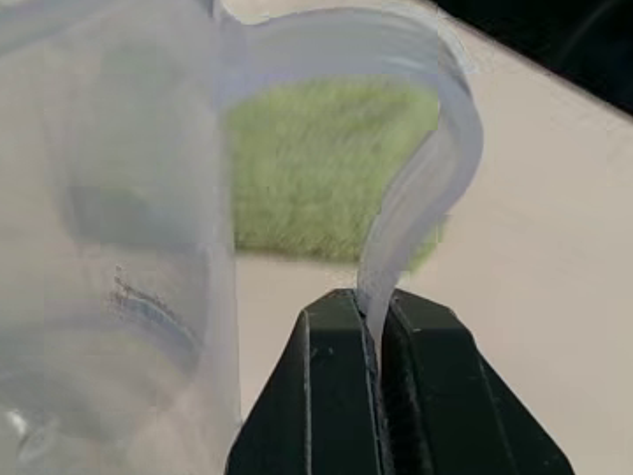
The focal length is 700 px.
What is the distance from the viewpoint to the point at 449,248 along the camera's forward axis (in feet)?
0.789

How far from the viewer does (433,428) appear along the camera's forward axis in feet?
0.210

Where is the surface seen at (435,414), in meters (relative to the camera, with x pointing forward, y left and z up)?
(0.065, -0.011, -0.017)

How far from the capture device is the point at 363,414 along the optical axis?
0.216 feet

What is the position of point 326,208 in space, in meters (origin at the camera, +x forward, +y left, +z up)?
(0.227, -0.003, 0.009)

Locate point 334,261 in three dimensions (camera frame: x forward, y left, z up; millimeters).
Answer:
(222, -6, -8)

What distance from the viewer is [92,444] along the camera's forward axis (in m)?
0.167

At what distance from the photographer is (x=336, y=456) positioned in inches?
2.43

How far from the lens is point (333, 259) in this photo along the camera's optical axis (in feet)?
0.732

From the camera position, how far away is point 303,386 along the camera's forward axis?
0.226 feet

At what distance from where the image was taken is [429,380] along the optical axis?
6.9cm

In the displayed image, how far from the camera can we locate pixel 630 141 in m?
0.304
